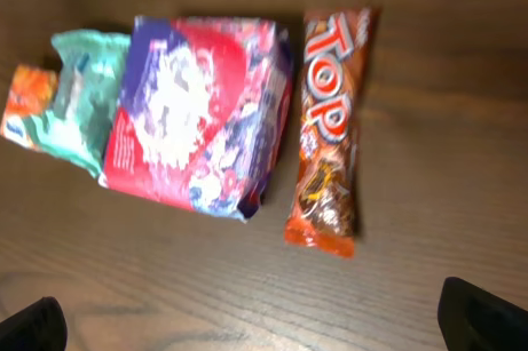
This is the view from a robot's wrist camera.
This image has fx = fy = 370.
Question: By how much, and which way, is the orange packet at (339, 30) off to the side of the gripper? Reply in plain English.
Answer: Estimate: 6.7 cm to the right.

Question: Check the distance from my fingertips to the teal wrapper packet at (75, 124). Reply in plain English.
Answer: 27.2 cm, roughly.

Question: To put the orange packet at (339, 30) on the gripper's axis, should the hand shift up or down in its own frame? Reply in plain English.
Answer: The gripper should go up.

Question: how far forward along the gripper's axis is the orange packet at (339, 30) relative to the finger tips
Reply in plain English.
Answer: About 20.4 cm, forward only.

